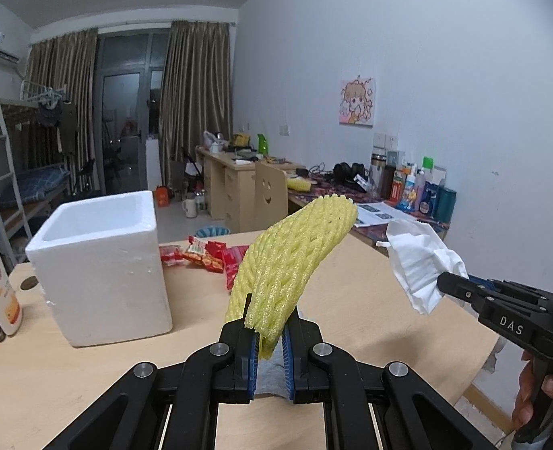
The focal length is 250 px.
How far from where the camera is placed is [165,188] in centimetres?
299.0

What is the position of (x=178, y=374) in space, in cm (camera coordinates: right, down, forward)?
(-3.1, 4.7, 6.3)

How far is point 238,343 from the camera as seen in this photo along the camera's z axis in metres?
0.08

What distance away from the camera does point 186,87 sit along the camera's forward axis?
303.6 cm

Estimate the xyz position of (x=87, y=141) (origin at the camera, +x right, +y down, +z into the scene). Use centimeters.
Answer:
(-264.6, -122.6, 259.4)

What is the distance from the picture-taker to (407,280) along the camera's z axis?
7.26 inches

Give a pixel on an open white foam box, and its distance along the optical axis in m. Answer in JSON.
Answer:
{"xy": [102, 263], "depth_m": 0.222}

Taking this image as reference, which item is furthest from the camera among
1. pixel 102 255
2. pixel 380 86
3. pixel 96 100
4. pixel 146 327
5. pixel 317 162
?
pixel 96 100

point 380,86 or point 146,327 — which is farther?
point 380,86

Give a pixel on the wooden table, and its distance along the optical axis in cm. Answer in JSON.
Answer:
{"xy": [368, 299], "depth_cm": 41.3}

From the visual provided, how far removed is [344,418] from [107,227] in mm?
428

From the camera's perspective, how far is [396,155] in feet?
3.59

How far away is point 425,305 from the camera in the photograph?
0.578 ft

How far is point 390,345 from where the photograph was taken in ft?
1.01

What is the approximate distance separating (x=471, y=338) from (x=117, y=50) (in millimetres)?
4413

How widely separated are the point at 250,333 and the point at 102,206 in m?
0.38

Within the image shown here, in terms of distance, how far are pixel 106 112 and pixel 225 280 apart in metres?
3.74

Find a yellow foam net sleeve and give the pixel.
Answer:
(291, 263)

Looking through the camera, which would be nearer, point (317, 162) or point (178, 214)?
point (317, 162)

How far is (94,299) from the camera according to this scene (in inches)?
8.98
